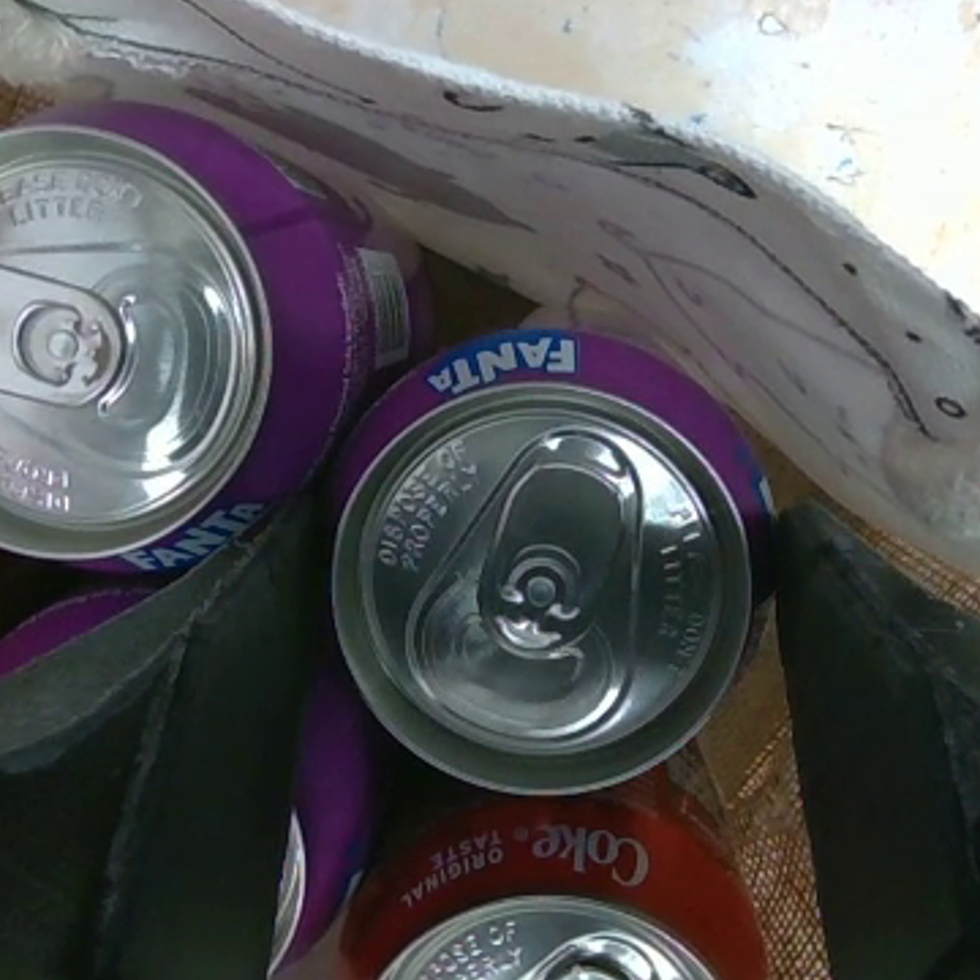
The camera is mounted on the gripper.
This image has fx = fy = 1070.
**Depth of the red Coke can at (559, 967) from the viewer? A rough figure will do. Write numbers in words.**
fourteen centimetres

